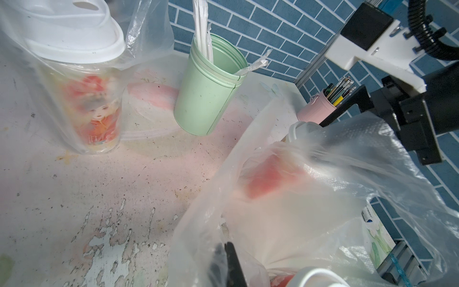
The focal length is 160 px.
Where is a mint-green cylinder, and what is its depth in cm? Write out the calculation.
Location: (211, 84)
Edges: (183, 78), (235, 92)
Span in pixels = sqrt((235 - 183)^2 + (92 - 78)^2) = 54 px
Physical span ≈ 9.9 cm
Distance from the camera = focal length * physical span / span in pixels = 160 * 9.9 / 54 = 29.3 cm
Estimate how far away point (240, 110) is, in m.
0.491
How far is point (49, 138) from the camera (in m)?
0.242
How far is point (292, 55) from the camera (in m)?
0.697
